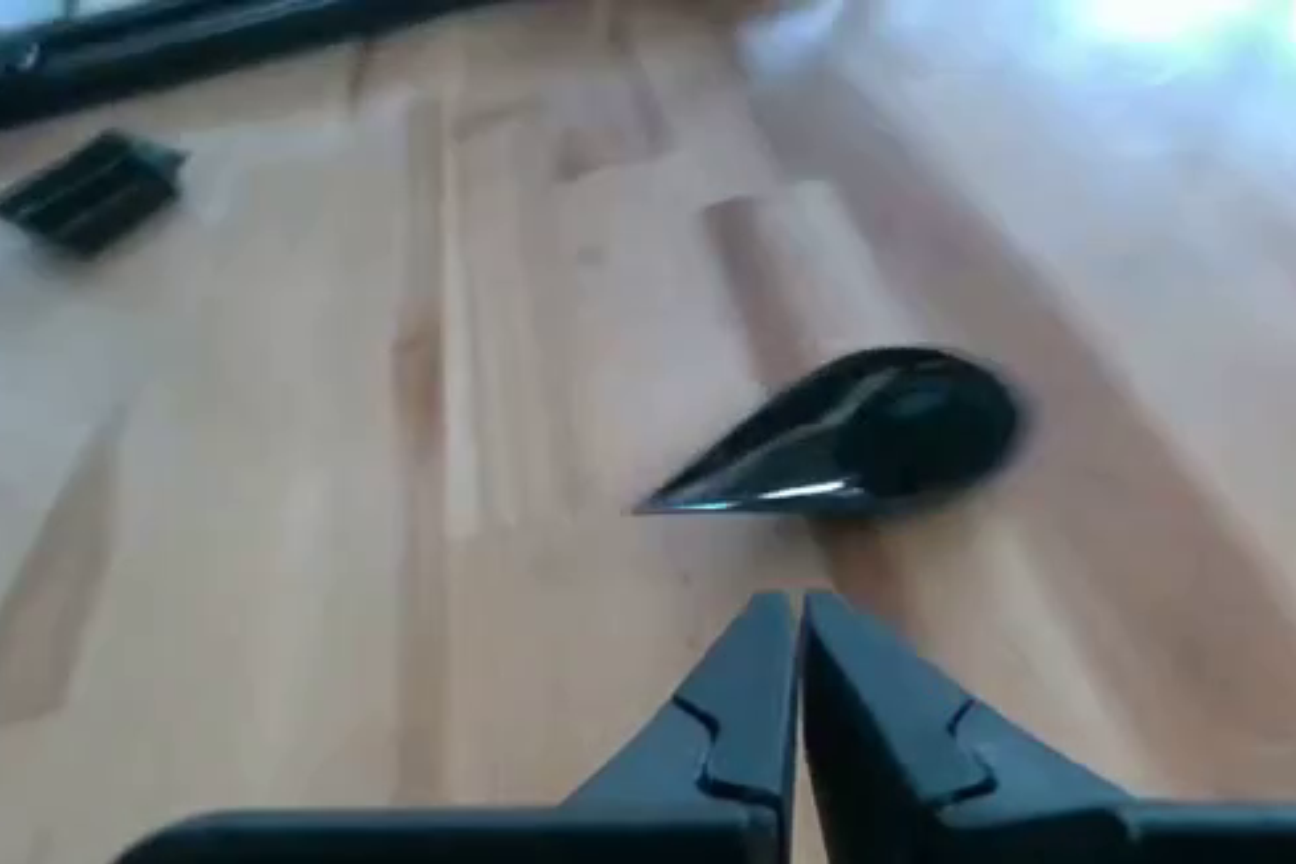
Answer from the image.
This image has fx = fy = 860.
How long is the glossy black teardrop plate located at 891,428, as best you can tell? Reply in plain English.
It measures roughly 7.2cm.
